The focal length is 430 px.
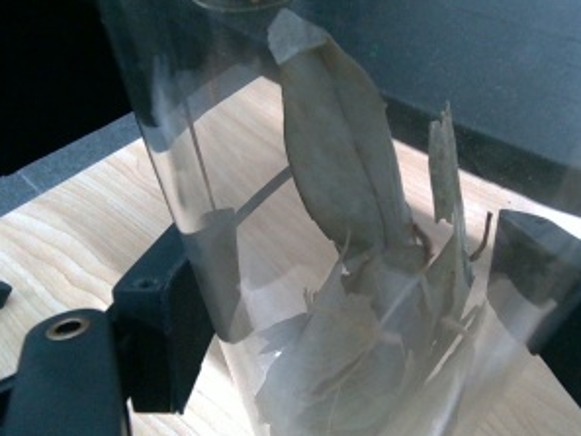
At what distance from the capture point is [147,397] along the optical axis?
77 millimetres

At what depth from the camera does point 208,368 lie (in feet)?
0.987

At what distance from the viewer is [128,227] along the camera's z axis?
39.7 cm

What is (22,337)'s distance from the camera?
12.94 inches

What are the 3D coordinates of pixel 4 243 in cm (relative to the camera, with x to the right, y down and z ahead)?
(-25.0, 2.2, 39.4)

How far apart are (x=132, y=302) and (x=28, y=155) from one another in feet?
4.388

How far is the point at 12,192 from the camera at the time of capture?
136.0 centimetres

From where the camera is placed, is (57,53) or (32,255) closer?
(32,255)

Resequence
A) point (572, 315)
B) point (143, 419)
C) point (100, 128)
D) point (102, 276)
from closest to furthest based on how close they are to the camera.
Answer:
point (572, 315)
point (143, 419)
point (102, 276)
point (100, 128)

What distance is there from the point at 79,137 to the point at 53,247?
1.022 m

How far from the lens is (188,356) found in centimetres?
8.0

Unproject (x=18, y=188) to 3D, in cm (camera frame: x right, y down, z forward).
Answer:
(-83.5, -9.2, 137.7)

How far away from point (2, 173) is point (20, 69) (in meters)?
0.285

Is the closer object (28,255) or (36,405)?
(36,405)

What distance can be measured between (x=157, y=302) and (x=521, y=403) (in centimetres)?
28.2

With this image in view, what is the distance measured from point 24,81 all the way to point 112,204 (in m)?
0.891

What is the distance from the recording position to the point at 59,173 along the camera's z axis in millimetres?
1386

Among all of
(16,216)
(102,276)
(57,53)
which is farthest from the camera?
(57,53)

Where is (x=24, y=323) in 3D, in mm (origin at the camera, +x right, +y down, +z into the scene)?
(-199, 79, 337)

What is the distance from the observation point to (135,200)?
16.54 inches

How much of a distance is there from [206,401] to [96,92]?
1183 millimetres

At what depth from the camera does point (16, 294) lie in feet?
1.169

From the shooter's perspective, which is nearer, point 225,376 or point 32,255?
point 225,376
